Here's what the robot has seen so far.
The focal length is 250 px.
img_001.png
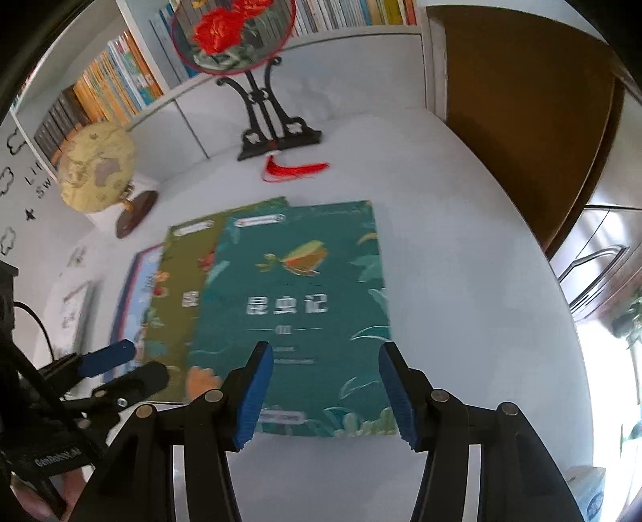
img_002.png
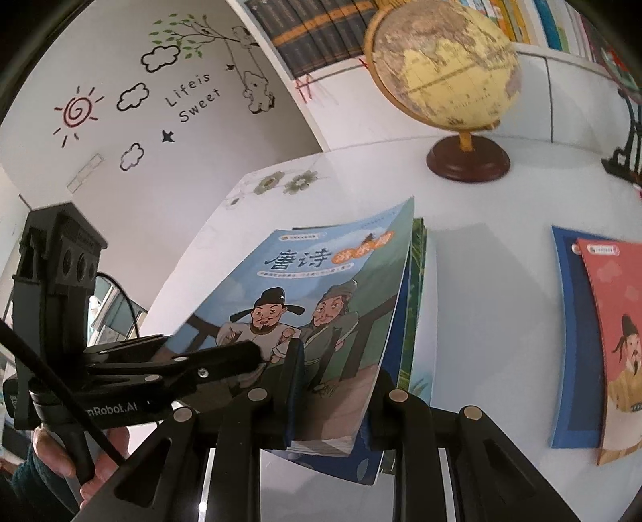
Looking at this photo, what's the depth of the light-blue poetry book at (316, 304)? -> Roughly 6.3 inches.
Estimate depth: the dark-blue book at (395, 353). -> Approximately 6.3 inches.
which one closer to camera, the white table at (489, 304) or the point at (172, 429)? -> the point at (172, 429)
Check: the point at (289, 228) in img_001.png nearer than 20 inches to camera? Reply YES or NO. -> YES
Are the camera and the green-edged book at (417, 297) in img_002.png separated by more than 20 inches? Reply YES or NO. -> NO
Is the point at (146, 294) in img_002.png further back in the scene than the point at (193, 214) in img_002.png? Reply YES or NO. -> NO
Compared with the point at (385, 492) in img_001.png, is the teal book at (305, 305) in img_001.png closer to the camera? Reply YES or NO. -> NO
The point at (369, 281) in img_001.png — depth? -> That's 7.9 inches.
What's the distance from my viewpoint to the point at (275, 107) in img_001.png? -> Its depth is about 12.4 inches.
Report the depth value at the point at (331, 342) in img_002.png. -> 4.9 inches or so.
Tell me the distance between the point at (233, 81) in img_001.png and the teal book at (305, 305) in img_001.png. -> My estimate is 14.4 inches.
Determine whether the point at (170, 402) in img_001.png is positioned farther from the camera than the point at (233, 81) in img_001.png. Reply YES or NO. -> NO
